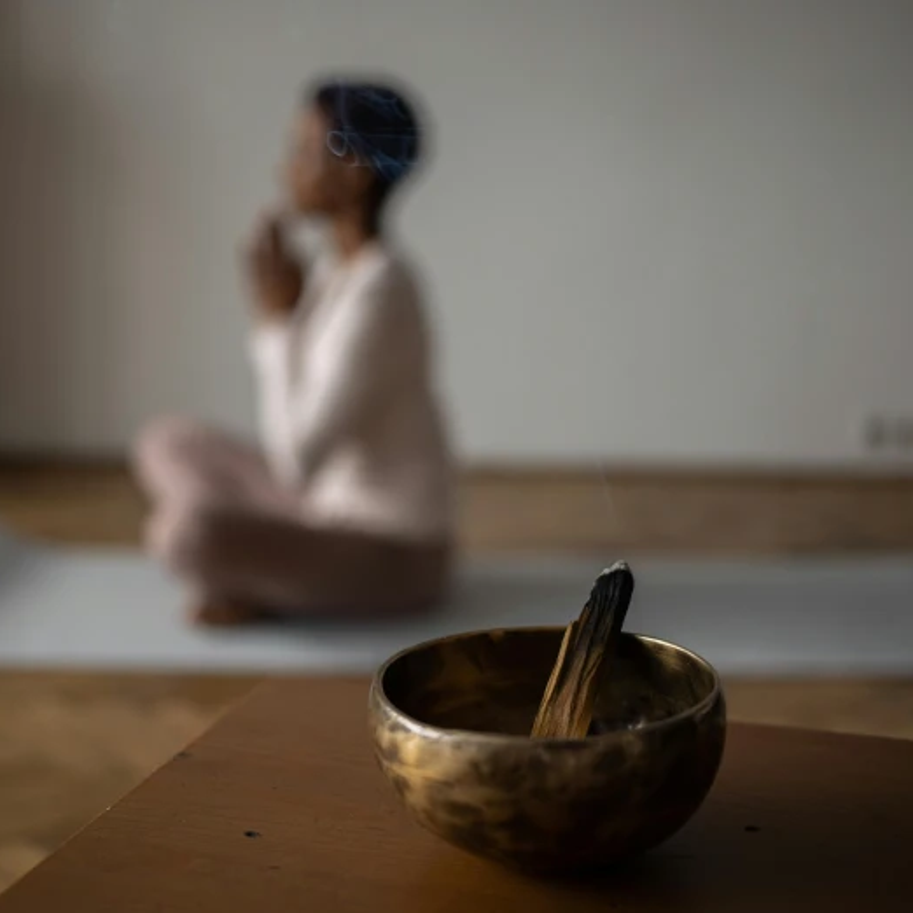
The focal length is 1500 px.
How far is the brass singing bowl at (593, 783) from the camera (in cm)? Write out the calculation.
Edge pixels: (370, 735), (725, 735)
Actual span ≈ 14.5 cm
Span in the image = 725 - 370 = 355 px
Depth = focal length · actual span / span in the image = 1500 · 14.5 / 355 = 61.3 cm
